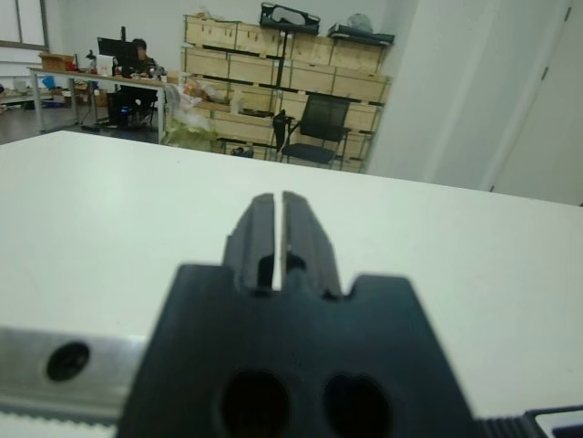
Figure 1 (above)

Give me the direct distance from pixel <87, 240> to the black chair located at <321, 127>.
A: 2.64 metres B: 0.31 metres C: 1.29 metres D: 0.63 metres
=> A: 2.64 metres
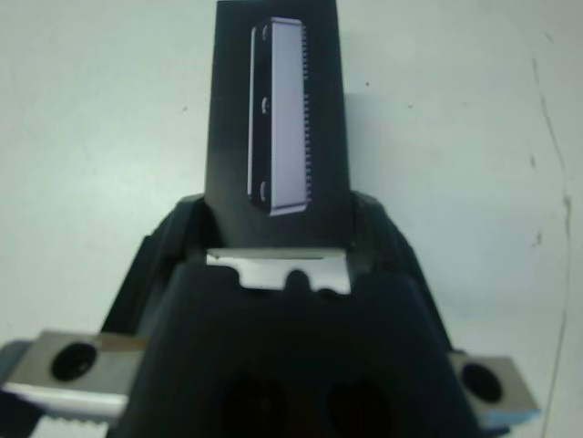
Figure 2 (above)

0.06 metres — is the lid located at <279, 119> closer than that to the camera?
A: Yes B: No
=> B: No
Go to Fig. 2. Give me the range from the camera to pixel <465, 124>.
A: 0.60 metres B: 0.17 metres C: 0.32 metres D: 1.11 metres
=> B: 0.17 metres
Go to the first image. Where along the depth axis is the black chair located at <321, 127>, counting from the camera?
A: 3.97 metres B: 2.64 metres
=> B: 2.64 metres
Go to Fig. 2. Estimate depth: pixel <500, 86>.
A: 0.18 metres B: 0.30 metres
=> A: 0.18 metres
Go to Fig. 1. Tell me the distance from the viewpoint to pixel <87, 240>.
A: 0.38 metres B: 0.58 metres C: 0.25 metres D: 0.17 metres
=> C: 0.25 metres
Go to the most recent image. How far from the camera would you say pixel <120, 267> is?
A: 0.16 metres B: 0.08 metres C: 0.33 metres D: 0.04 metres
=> A: 0.16 metres
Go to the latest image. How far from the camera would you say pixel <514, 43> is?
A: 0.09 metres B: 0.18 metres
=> B: 0.18 metres
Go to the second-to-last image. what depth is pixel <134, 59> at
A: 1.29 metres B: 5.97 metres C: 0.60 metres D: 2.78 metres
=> D: 2.78 metres
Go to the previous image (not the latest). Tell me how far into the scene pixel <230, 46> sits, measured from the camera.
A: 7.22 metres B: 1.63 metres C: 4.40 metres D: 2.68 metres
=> D: 2.68 metres
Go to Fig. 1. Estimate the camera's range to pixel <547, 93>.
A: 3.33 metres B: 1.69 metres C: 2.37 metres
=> B: 1.69 metres
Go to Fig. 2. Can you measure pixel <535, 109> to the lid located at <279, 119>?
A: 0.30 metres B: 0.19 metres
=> B: 0.19 metres
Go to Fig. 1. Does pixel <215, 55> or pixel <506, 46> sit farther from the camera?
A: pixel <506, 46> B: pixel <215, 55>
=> B: pixel <215, 55>
